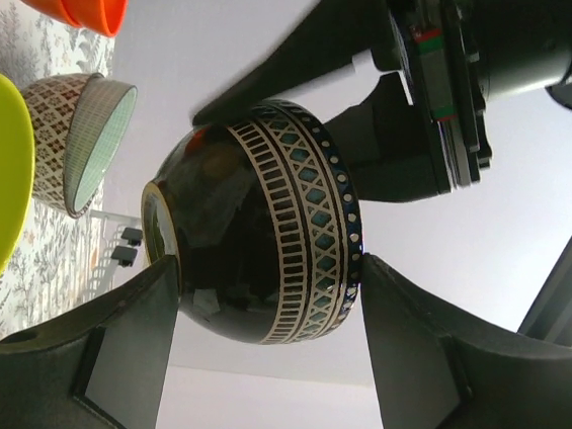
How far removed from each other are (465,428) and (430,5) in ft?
0.37

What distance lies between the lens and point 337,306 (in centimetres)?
14.5

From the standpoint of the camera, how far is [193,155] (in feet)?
0.48

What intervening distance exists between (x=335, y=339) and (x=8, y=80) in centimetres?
82.7

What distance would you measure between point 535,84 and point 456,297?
797 millimetres

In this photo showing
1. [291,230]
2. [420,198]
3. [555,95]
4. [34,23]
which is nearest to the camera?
[291,230]

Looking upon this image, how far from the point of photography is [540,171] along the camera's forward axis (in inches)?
29.09

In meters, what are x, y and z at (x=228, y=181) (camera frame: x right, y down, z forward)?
(-0.020, -0.011, 0.137)

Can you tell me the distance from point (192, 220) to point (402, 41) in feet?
0.30

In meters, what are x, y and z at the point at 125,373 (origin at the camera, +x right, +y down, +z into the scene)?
(-0.037, 0.036, 0.090)

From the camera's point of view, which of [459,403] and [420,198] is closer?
[459,403]

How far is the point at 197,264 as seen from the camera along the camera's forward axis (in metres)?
0.14

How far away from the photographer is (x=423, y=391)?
0.08 meters

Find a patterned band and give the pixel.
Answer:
[291, 250]

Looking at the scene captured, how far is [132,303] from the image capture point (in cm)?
9.4

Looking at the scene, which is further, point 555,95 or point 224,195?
point 555,95

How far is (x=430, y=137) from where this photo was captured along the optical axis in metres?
0.14

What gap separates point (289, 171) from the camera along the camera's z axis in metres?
0.14
